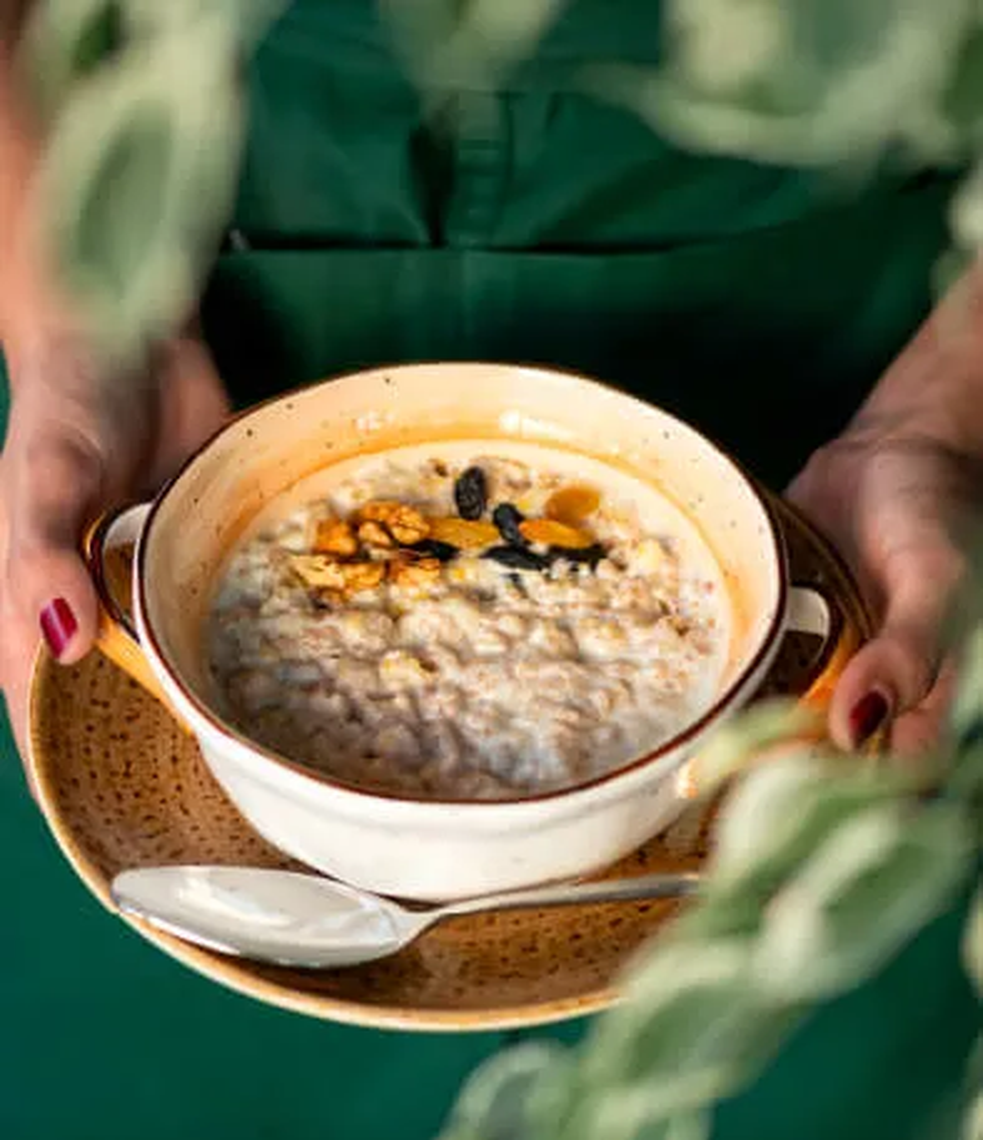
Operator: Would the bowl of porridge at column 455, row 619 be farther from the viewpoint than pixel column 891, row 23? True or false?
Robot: true
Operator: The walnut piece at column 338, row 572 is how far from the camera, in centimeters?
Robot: The depth is 61.0 cm.
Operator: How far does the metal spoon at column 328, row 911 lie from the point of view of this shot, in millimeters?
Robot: I'd estimate 568 mm.
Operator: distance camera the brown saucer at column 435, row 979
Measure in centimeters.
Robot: The camera is 56.7 cm from the brown saucer at column 435, row 979.
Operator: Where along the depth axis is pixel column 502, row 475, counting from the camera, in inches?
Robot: The camera is 25.7 in from pixel column 502, row 475.
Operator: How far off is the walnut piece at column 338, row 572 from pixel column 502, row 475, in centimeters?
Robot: I'd say 6.4 cm.
